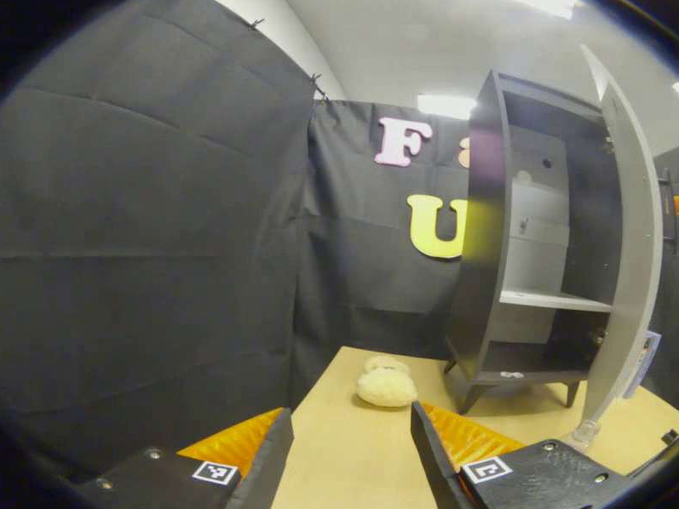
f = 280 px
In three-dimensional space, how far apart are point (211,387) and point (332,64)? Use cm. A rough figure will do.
392 cm

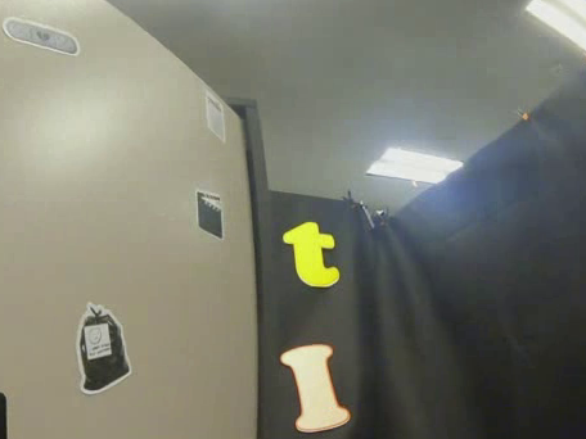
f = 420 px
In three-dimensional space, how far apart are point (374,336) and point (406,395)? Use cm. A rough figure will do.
25 cm

